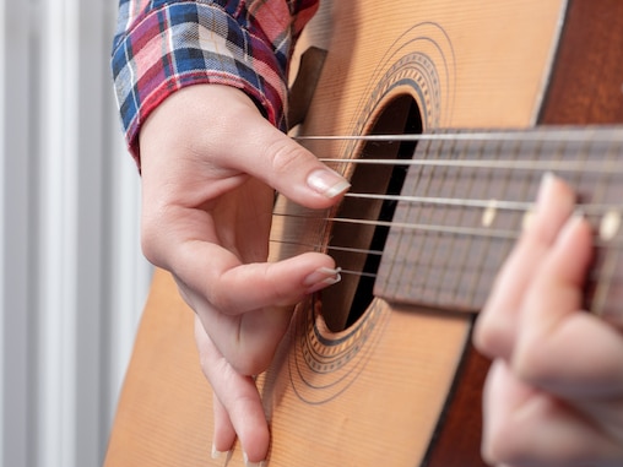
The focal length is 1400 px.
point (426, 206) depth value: 455 mm
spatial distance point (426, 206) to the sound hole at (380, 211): 98 mm
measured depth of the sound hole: 552 mm
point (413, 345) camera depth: 450 mm
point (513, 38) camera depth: 458 mm
